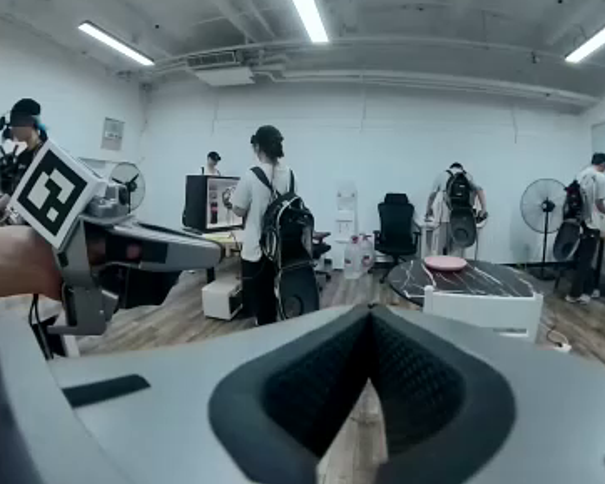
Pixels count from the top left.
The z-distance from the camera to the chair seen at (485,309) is 25 inches.
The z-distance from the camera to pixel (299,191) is 148 inches.
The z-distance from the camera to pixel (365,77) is 109 inches.
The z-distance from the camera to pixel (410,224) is 127 inches.
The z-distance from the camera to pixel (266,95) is 147 inches.
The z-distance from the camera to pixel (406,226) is 128 inches.
